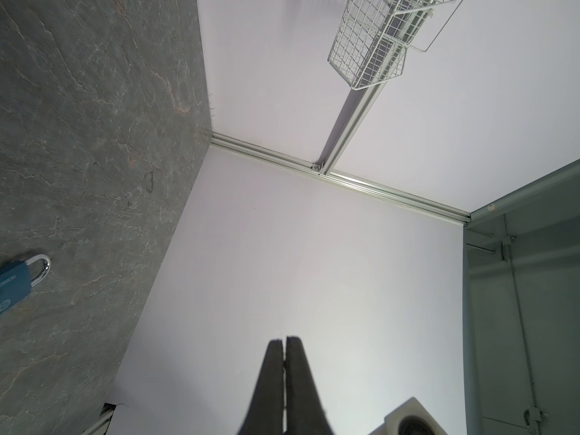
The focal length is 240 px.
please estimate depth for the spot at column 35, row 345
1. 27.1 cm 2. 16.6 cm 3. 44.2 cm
1.
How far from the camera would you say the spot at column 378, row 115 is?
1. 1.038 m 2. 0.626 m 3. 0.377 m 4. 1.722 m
2.
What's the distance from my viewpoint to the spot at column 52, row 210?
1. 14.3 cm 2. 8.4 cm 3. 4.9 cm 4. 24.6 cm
4.
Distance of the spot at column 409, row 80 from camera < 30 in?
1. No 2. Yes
2.
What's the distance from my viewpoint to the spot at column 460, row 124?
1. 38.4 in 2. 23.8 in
2.
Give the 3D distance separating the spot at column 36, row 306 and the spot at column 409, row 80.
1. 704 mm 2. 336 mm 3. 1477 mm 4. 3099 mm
1.
